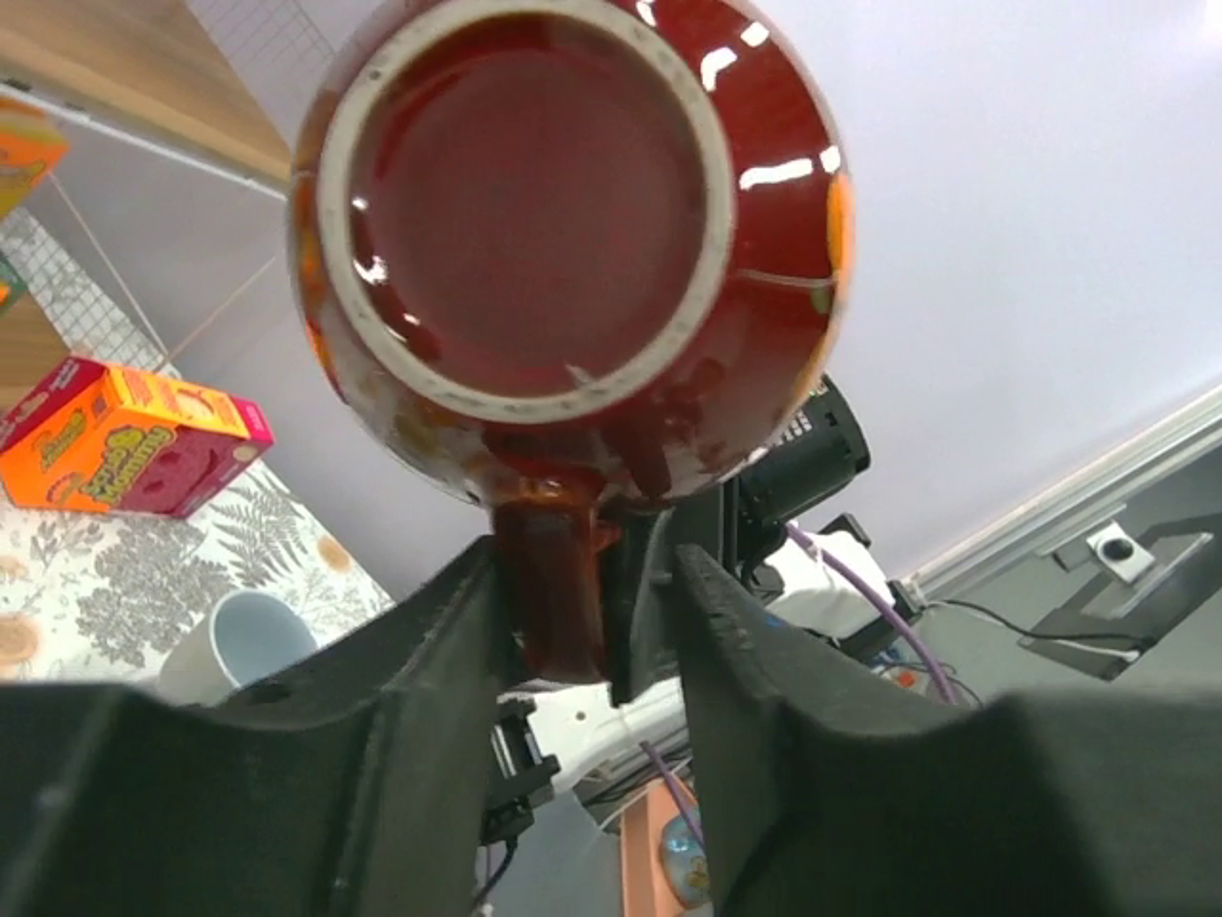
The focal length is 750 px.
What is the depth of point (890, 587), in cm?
53.0
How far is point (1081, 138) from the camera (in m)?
0.675
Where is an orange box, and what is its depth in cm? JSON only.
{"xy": [107, 438], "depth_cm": 47.0}
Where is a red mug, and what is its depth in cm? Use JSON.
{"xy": [575, 220], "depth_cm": 9.6}
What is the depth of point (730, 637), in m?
0.094
